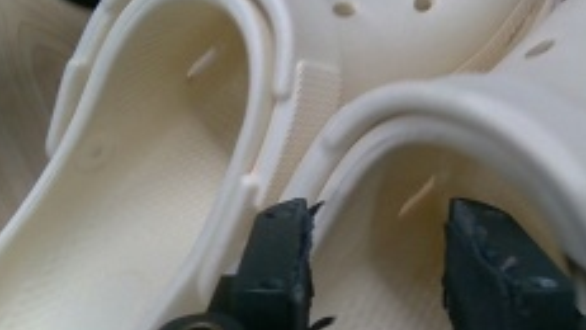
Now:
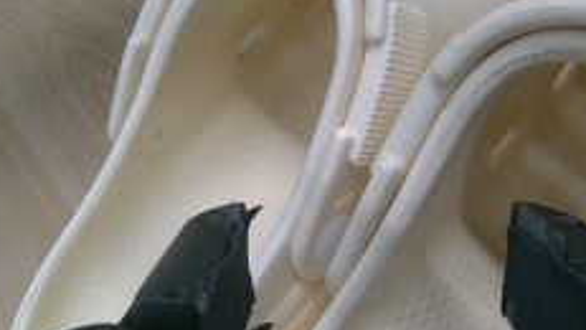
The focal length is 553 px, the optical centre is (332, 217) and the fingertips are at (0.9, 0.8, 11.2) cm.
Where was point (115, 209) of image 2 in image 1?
[52, 221]
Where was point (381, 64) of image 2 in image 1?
[287, 119]
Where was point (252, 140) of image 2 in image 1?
[194, 162]
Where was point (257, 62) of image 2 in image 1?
[205, 85]
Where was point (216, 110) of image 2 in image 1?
[160, 130]
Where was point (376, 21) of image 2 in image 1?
[282, 79]
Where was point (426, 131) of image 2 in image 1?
[318, 189]
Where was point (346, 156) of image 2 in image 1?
[250, 201]
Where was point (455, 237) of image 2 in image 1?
[362, 281]
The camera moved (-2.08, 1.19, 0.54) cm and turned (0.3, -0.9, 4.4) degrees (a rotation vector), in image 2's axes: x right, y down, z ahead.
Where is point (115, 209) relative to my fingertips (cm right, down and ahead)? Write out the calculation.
In image 1: (52, 221)
Lens distortion: small
Corrected for the turn = (52, 221) rotated by (-0.3, 0.9, -4.4) degrees = (64, 245)
Shift in x = 64 - 115 = -51 px
Pixels from centre = 64 - 332 = -268 px
Depth = (focal length * move right - pixels from centre * move ahead) / shift = (553 * (-2.08) - (-268) * 0.54) / (-51) = (-1150.24 - (-144.72)) / (-51) = -1005.52 / (-51) = 19.7 cm
Right of the camera = (x - centre x) * depth / focal length = (115 - 332) * 19.7 / 553 = -7.7 cm
Down from the camera = (y - centre y) * depth / focal length = (209 - 217) * 19.7 / 553 = -0.3 cm
From the fingertips = (right, down, depth) - fingertips = (-7.7, -0.3, 19.7) - (0.9, 0.8, 11.2) = (-8.6, -1.1, 8.5) cm
Between the fingers? no
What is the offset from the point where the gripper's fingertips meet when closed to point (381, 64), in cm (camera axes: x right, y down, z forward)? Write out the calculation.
In image 1: (287, 119)
Lens distortion: small
Corrected for the turn = (287, 119) rotated by (-0.3, 0.9, -4.4) degrees = (289, 126)
Shift in x = 289 - 381 = -92 px
Pixels from centre = 289 - 332 = -43 px
Depth = (focal length * move right - pixels from centre * move ahead) / shift = (553 * (-2.08) - (-43) * 0.54) / (-92) = (-1150.24 - (-23.22)) / (-92) = -1127.02 / (-92) = 12.3 cm
Right of the camera = (x - centre x) * depth / focal length = (381 - 332) * 12.3 / 553 = 1.1 cm
Down from the camera = (y - centre y) * depth / focal length = (64 - 217) * 12.3 / 553 = -3.4 cm
From the fingertips = (right, down, depth) - fingertips = (1.1, -3.4, 12.3) - (0.9, 0.8, 11.2) = (0.2, -4.2, 1.1) cm
Between the fingers? no
